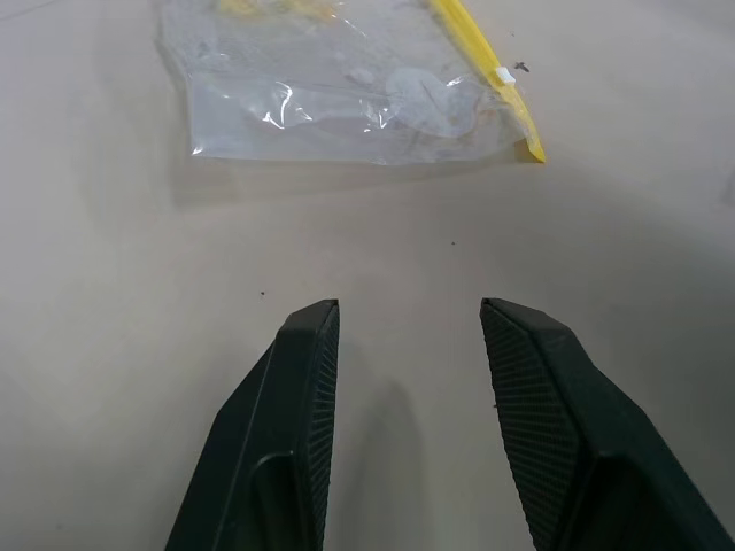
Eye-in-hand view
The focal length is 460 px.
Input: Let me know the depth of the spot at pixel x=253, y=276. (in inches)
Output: About 5.7in.
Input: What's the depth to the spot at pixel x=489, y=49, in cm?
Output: About 22.7cm.
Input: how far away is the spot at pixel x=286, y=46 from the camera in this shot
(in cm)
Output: About 21.1cm.
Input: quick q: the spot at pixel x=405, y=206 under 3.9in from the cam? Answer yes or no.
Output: No.
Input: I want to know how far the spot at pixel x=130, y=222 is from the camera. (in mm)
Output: About 153mm.
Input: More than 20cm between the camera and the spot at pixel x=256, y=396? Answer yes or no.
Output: No.
